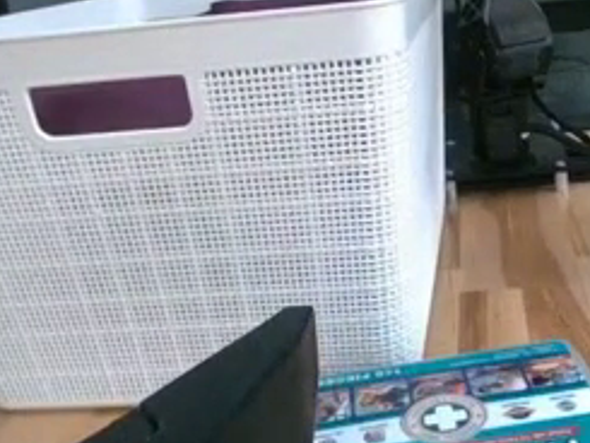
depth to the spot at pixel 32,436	18.9 in.
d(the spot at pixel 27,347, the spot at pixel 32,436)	2.0 in.
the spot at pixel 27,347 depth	18.8 in.
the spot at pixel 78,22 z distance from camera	26.8 in.
